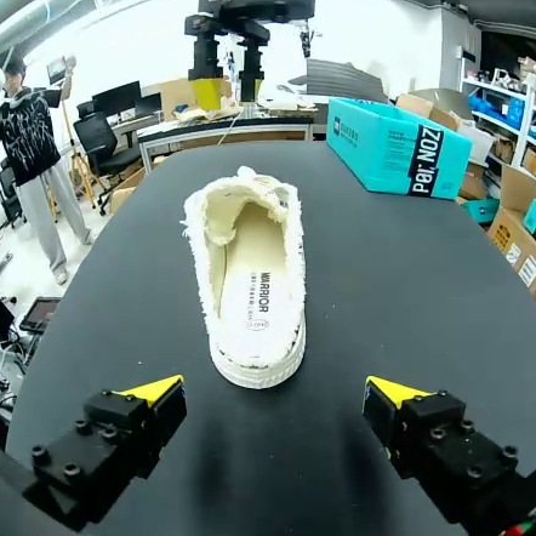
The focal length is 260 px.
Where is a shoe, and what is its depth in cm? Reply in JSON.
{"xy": [263, 349], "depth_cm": 17.2}
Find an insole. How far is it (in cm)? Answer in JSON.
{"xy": [252, 300], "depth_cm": 22.5}
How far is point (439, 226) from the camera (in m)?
0.355
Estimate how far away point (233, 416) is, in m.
0.171
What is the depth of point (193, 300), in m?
0.253
